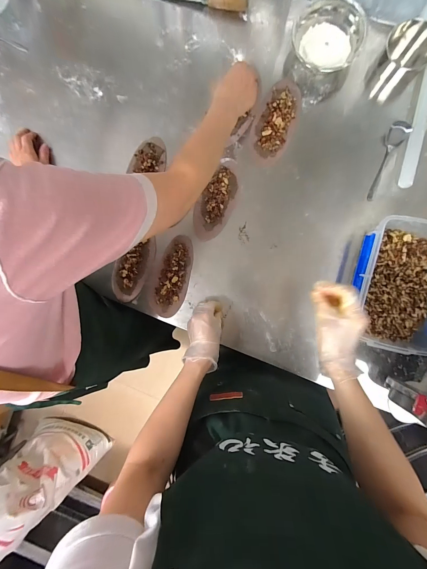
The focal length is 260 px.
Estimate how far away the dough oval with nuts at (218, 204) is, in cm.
60.0
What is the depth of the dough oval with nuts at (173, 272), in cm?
61.9
